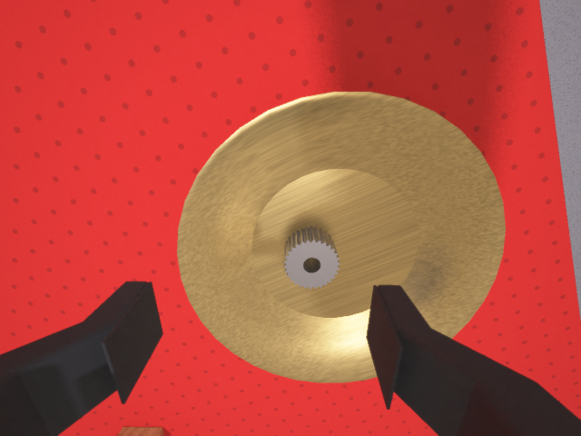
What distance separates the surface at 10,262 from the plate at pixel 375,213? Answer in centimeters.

25.7 centimeters

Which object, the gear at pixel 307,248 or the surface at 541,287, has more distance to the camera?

the surface at 541,287

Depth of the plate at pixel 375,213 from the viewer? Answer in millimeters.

188 millimeters

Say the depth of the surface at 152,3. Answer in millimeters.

149 millimeters

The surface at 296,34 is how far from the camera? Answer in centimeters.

15.4 centimeters

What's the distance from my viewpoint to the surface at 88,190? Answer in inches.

7.3 inches

